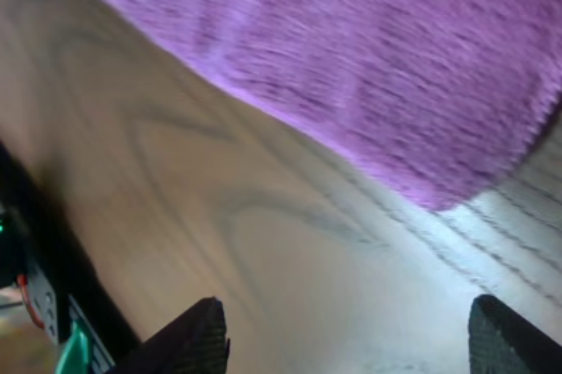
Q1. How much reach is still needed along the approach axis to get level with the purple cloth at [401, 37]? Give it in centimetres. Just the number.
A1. 5.6

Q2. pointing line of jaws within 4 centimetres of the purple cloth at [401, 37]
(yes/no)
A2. no

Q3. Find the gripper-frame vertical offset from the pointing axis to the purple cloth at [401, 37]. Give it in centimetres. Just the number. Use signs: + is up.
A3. 5.4

